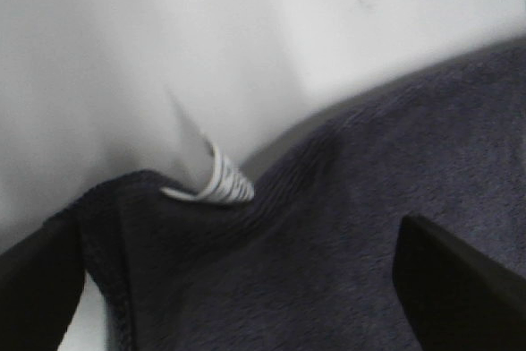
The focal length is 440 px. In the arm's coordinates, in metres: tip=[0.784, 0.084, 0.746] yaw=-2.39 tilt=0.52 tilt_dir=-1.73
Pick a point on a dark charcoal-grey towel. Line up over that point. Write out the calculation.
Dark charcoal-grey towel: at (276, 280)
Spot straight below the gripper: (219, 237)
Offset right in the image ≈ 0.021 m
Offset up in the image ≈ -0.017 m
Image right, in the arm's axes = (cos(yaw), sin(yaw)) = (cos(-2.39), sin(-2.39)) = (-0.731, -0.683)
Image up, in the arm's axes = (-sin(yaw), cos(yaw)) = (0.683, -0.731)
Move = offset right × image right + offset up × image up = 0.021 × (-0.731, -0.683) + (-0.017) × (0.683, -0.731) = (-0.027, -0.002) m
Target = tip + move = (0.784, 0.084) + (-0.027, -0.002) = (0.757, 0.082) m
Distance to move = √((-0.027)² + (-0.002)²) = 0.027 m
Lined up before the move (within 0.02 m)? 0.027 ≥ 0.02, so no
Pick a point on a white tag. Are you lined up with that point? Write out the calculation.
White tag: at (228, 186)
Spot straight below the gripper: (219, 237)
Offset right in the image ≈ 0.003 m
Offset up in the image ≈ 0.015 m
Image right, in the arm's axes = (cos(yaw), sin(yaw)) = (cos(-2.39), sin(-2.39)) = (-0.731, -0.683)
Image up, in the arm's axes = (-sin(yaw), cos(yaw)) = (0.683, -0.731)
Move = offset right × image right + offset up × image up = 0.003 × (-0.731, -0.683) + 0.015 × (0.683, -0.731) = (0.008, -0.013) m
Target = tip + move = (0.784, 0.084) + (0.008, -0.013) = (0.792, 0.071) m
Distance to move = √(0.008² + (-0.013)²) = 0.015 m
Lined up (within 0.02 m)? 0.015 < 0.02, so yes
